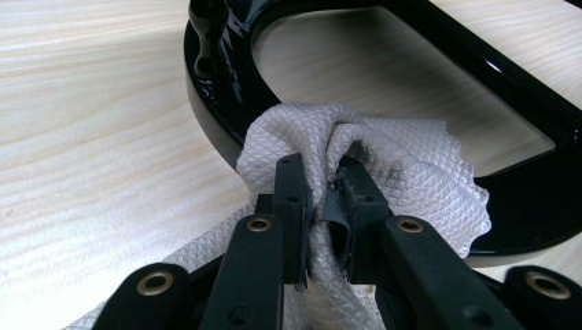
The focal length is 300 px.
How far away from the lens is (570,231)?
0.125 meters

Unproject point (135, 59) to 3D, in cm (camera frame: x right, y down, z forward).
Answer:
(-9.1, -6.2, 17.5)

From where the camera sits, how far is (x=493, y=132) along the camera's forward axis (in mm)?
187

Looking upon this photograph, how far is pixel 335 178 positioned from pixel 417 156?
46 millimetres

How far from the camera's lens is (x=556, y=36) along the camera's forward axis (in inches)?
12.22

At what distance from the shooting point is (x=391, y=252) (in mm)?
68

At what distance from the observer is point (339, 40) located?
0.225m

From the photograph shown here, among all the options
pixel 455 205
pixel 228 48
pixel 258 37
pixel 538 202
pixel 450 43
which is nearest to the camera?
pixel 455 205

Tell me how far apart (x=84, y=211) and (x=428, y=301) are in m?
0.121

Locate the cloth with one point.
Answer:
(383, 179)

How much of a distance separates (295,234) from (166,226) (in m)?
0.063

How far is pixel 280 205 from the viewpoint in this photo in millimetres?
77

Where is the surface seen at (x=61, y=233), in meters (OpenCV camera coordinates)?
(-0.083, 0.025, 0.107)

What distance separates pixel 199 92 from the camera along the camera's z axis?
13.7 centimetres

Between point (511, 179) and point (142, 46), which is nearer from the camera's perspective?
point (511, 179)

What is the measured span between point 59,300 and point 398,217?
0.108 m

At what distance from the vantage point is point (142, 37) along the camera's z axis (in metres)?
0.189

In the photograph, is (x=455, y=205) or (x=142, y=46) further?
(x=142, y=46)
